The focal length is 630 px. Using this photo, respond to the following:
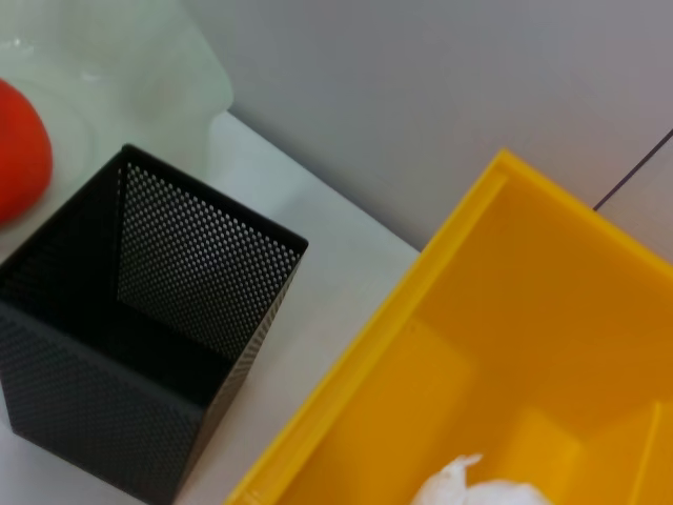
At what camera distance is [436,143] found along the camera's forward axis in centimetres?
34.0

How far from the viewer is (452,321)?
0.335 metres

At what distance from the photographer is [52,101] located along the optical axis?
0.355 m

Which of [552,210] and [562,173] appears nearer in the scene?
[552,210]

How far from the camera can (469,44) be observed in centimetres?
30.0

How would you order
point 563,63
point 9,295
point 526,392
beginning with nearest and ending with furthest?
point 9,295 < point 563,63 < point 526,392

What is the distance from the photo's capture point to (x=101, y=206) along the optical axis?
0.715ft

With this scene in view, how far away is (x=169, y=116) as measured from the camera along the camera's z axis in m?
0.343

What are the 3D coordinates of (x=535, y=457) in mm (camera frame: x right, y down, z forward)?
(96, 102, 323)

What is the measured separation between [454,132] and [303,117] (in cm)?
9.6

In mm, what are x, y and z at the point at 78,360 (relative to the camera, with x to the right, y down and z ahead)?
(-75, 30, 181)

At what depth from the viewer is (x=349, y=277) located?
1.161ft

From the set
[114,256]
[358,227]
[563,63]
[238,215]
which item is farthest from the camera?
[358,227]

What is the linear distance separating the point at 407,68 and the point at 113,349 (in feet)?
0.637

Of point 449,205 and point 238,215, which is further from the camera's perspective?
point 449,205

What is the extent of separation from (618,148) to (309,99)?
168mm

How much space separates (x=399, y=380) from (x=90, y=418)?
159 millimetres

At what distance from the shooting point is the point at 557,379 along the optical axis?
32.0cm

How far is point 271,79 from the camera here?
37.3 centimetres

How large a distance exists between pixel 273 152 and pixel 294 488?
0.203 m

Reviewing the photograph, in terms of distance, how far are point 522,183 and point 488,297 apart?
6.8cm

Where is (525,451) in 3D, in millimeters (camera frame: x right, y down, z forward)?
(91, 99, 323)

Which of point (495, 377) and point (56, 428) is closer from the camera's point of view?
point (56, 428)
